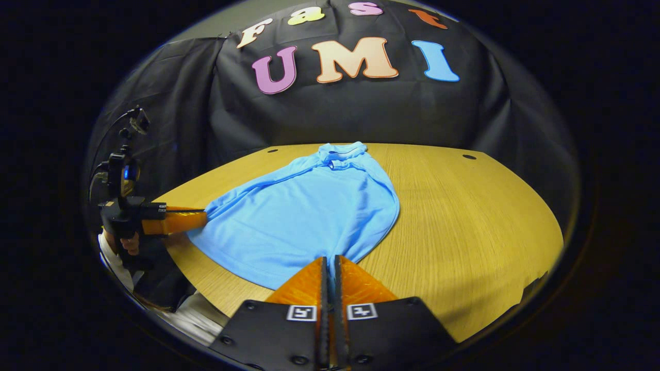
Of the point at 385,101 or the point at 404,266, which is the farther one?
the point at 385,101

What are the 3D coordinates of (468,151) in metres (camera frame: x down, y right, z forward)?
(-0.191, 0.596, 0.506)

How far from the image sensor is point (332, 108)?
0.671 meters

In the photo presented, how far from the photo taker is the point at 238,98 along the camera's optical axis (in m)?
0.731

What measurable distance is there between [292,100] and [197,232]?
76.3cm

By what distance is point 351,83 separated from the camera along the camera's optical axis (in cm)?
57.5

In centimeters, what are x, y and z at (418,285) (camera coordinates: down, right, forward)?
(9.6, 7.9, 10.8)

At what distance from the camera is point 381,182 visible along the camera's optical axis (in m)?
0.296

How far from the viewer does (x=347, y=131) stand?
71.7cm

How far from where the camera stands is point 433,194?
24.6cm

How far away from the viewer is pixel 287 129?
793mm

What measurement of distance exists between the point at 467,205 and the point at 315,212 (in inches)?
9.83

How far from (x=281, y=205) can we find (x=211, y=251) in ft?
0.475

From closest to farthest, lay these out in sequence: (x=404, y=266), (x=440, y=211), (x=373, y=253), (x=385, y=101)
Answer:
1. (x=404, y=266)
2. (x=373, y=253)
3. (x=440, y=211)
4. (x=385, y=101)

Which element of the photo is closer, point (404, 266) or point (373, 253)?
point (404, 266)

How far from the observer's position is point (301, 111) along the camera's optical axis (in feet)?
2.339

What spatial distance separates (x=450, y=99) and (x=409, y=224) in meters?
0.688

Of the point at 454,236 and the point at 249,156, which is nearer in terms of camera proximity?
the point at 454,236

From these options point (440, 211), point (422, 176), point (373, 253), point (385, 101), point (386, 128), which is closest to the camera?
point (373, 253)

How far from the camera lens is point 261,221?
22.9 centimetres

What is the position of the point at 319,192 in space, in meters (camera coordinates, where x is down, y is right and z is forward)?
(0.005, -0.021, 0.302)

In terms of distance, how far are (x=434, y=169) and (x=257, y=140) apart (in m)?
0.923

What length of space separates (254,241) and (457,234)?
0.257 m
